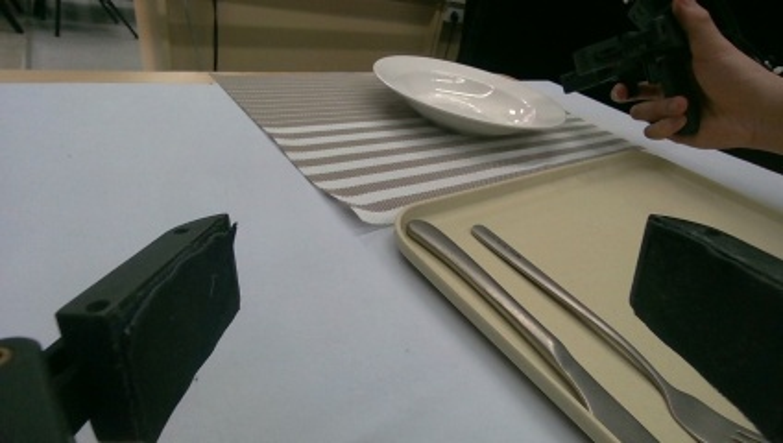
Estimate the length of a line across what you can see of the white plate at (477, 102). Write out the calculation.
Physical size ≈ 18.5 cm
Edges: (375, 74), (554, 125)
Size in the image = √((554 - 375)² + (125 - 74)²) = 186 px
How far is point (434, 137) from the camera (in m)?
0.391
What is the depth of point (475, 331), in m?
0.193
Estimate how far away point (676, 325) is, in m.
0.082
